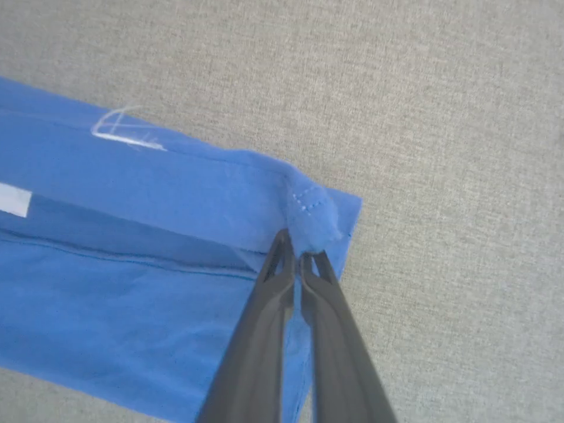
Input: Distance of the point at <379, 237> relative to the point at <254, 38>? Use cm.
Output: Around 13.0 centimeters.
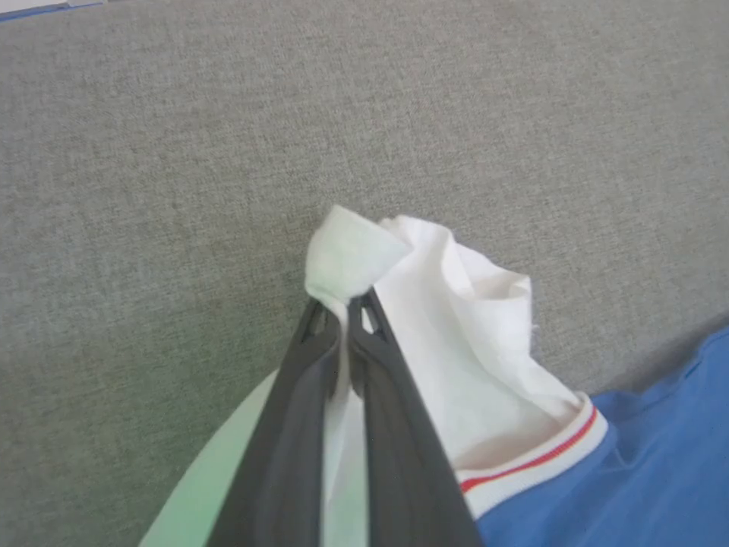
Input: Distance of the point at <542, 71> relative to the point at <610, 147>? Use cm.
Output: Around 4.0 centimeters.
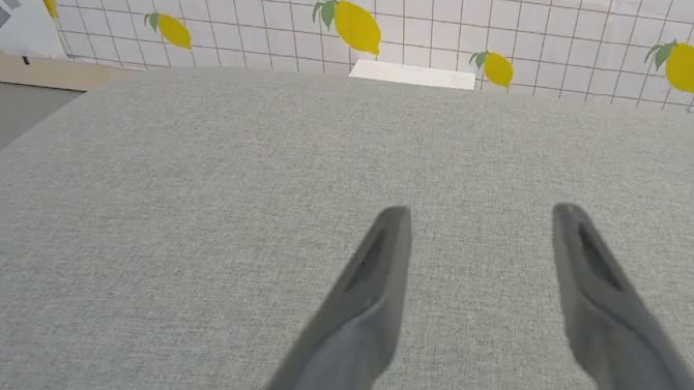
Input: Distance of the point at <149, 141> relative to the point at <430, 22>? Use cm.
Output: Around 62.7 centimeters.
